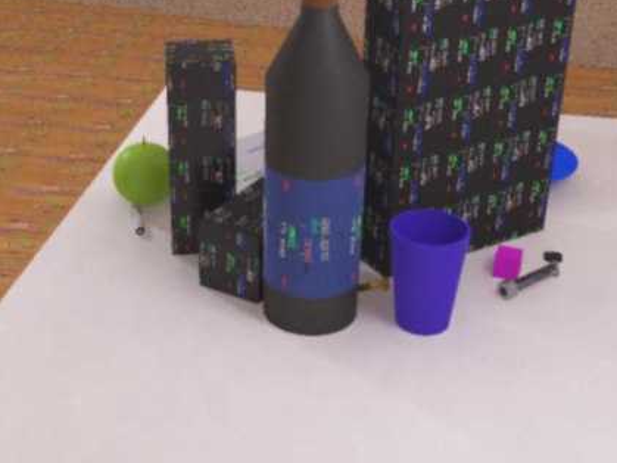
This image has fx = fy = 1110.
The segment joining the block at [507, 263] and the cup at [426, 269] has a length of 156 millimeters.
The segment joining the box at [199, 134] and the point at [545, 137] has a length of 350 millimeters.
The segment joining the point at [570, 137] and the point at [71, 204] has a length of 1559 millimeters.
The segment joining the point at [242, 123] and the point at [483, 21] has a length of 484 millimeters.
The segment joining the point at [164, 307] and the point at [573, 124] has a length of 667 millimeters.
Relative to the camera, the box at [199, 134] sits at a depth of 1071 millimeters.
